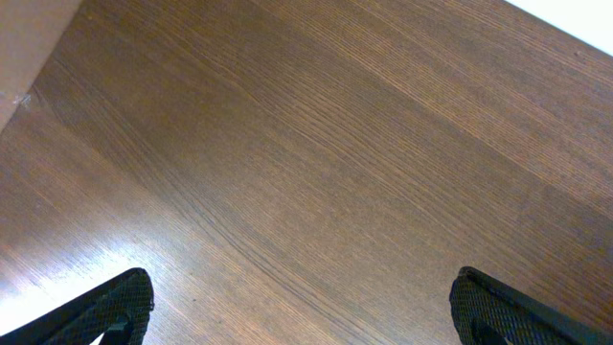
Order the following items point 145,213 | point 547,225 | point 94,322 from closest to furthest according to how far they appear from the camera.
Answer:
point 94,322, point 547,225, point 145,213

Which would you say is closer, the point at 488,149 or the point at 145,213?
the point at 488,149

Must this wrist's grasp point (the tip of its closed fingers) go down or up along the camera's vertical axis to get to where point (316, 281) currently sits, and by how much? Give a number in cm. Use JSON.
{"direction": "down", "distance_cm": 9.3}

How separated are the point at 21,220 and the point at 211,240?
0.914 feet

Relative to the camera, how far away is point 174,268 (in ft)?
1.279

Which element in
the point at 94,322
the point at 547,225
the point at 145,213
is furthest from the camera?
the point at 145,213

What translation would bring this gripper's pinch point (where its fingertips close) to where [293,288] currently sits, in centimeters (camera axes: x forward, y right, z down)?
(27.3, -1.6, 10.3)

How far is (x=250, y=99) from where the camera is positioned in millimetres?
389

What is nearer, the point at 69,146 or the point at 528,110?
the point at 528,110

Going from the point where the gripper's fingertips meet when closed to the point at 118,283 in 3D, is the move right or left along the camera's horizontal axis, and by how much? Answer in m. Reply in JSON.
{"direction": "left", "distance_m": 0.048}

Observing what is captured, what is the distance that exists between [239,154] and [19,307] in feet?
1.212

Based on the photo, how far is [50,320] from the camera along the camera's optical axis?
0.205 feet

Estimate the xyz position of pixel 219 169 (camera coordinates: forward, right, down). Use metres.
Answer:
(0.389, -0.110, -0.005)

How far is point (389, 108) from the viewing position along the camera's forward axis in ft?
1.197

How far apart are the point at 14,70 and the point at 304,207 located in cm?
42.9

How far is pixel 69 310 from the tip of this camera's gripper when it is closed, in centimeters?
5.8

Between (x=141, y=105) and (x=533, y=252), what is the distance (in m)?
0.504

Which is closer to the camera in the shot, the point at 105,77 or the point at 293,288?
the point at 293,288

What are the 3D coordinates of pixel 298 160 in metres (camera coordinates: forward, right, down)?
(0.376, -0.011, -0.016)

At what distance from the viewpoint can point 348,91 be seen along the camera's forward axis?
1.222 ft

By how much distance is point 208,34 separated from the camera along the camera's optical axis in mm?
402

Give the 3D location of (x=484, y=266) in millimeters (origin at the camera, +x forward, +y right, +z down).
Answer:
(341, 195, 103)

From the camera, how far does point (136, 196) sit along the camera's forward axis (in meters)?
0.403

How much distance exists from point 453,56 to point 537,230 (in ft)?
0.707

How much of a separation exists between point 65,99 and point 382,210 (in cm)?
45.1

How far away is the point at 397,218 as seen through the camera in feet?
1.169

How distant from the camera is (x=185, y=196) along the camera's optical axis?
393 millimetres
